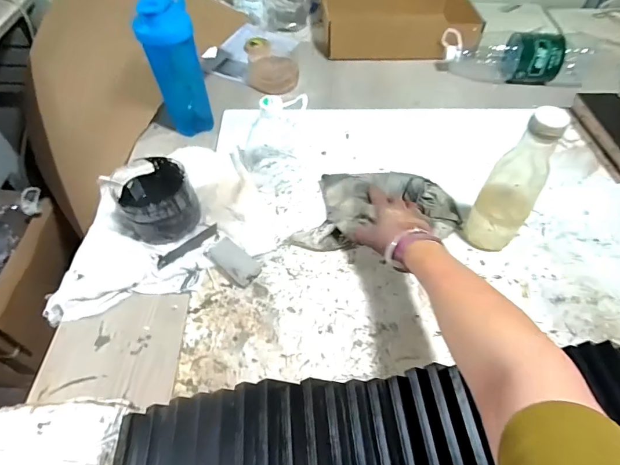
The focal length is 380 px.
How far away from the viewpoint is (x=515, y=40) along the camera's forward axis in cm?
87.2

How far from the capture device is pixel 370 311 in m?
0.52

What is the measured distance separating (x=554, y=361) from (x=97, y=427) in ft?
1.26

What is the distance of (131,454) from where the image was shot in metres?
0.36

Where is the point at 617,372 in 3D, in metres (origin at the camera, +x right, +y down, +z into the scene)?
(0.350, 0.159, 0.409)

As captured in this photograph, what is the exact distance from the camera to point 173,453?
1.186 feet

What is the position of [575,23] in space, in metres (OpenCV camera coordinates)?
(0.873, -0.686, 1.193)

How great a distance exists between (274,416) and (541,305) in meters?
0.41

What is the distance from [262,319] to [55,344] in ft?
0.86

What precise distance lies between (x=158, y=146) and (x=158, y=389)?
0.47 m

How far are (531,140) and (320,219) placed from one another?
12.70 inches

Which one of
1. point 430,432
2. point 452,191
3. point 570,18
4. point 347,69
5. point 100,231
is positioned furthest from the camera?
point 570,18

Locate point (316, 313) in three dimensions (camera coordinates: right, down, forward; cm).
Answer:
(1.0, 11.1, 52.5)

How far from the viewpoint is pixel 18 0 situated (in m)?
1.15

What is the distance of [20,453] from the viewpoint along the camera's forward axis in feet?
1.11

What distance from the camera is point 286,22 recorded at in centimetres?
104.0

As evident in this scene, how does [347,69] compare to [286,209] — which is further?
[347,69]

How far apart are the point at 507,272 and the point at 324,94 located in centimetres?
56.1

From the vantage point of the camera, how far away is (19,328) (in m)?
1.12

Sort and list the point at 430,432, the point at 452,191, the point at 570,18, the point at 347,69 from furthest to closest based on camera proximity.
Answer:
the point at 570,18
the point at 347,69
the point at 452,191
the point at 430,432

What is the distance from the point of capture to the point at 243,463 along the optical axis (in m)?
0.35

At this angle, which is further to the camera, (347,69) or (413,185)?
(347,69)
